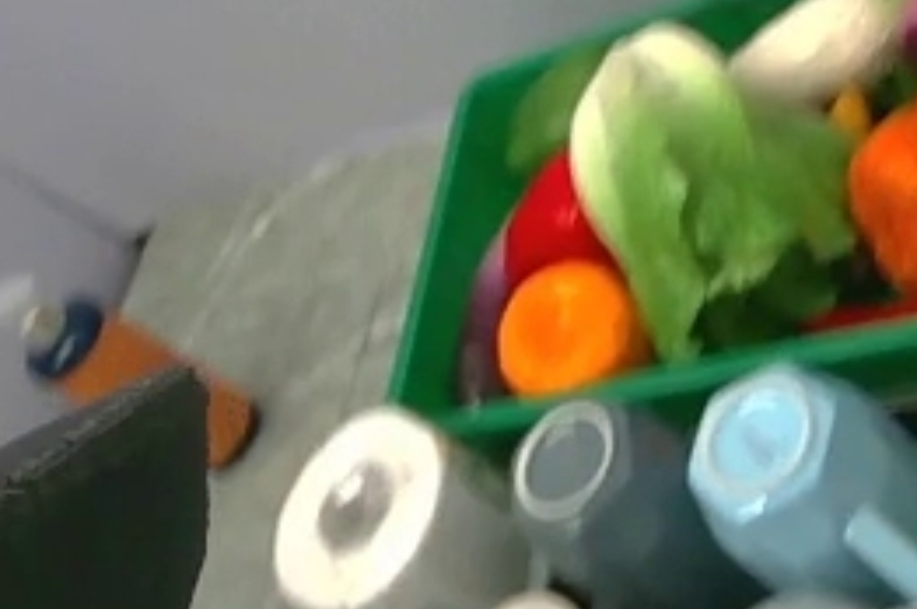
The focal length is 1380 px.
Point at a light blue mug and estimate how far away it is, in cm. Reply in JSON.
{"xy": [796, 477], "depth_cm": 49.0}
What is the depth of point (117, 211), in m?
1.077
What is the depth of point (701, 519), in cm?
55.3
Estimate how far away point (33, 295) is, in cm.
76.5
